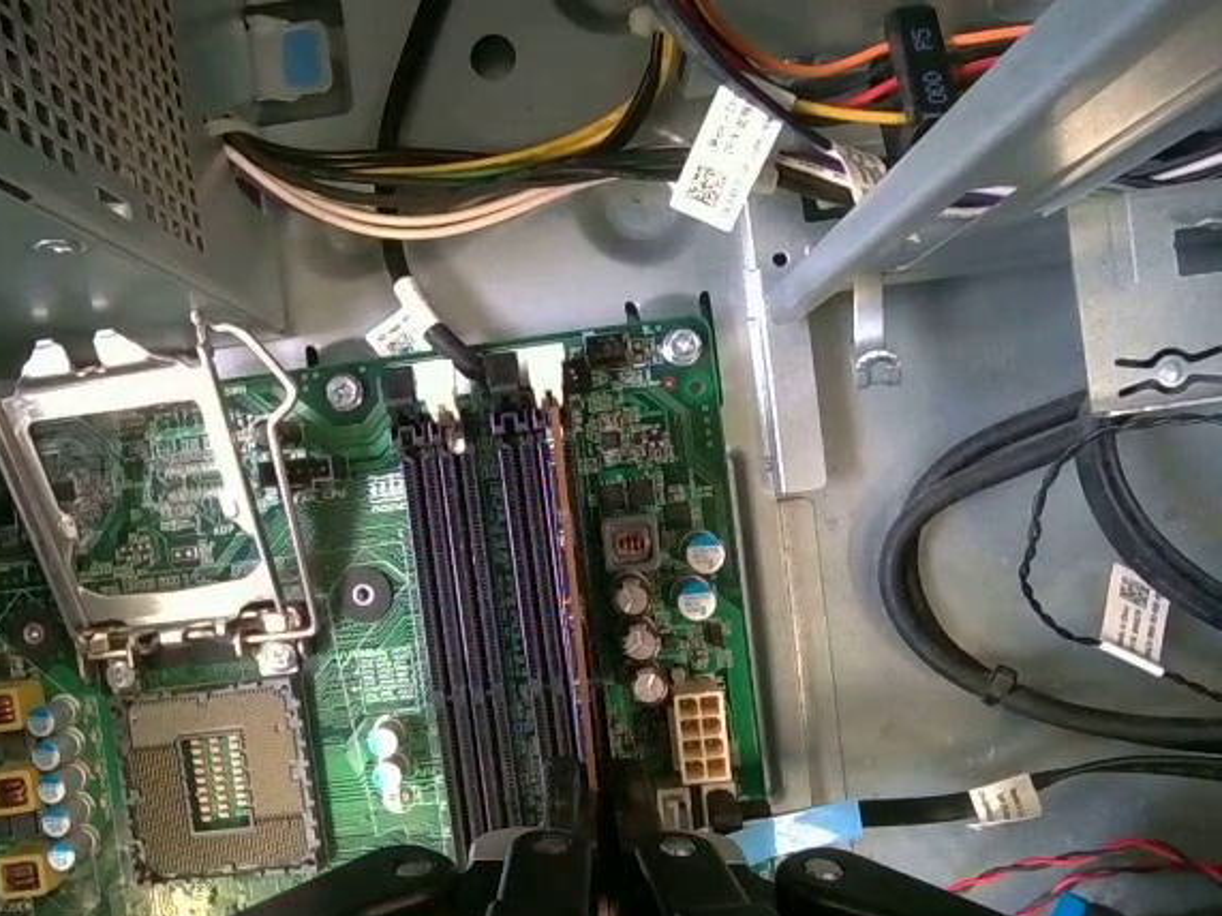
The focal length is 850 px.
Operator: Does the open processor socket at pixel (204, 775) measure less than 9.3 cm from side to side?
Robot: Yes.
